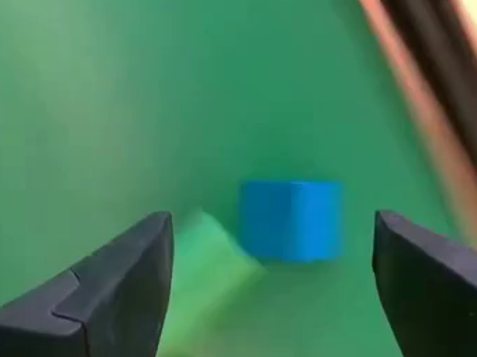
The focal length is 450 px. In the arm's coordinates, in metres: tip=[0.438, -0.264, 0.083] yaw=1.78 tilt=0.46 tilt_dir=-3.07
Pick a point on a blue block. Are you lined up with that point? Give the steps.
Blue block: at (290, 211)
Going straight down, the gripper lands at: (247, 216)
Offset right in the image ≈ 0.015 m
Offset up in the image ≈ 0.002 m
Image right, in the arm's axes = (cos(yaw), sin(yaw)) = (cos(1.78), sin(1.78)) = (-0.208, 0.978)
Image up, in the arm's axes = (-sin(yaw), cos(yaw)) = (-0.978, -0.208)
Move = offset right · image right + offset up · image up = 0.015 · (-0.208, 0.978) + 0.002 · (-0.978, -0.208) = (-0.005, 0.014) m
Goal = tip + move = (0.438, -0.264) + (-0.005, 0.014) = (0.433, -0.250) m
Distance to move = √((-0.005)² + 0.014²) = 0.015 m
Lined up (within 0.02 m)? 0.015 < 0.02, so yes
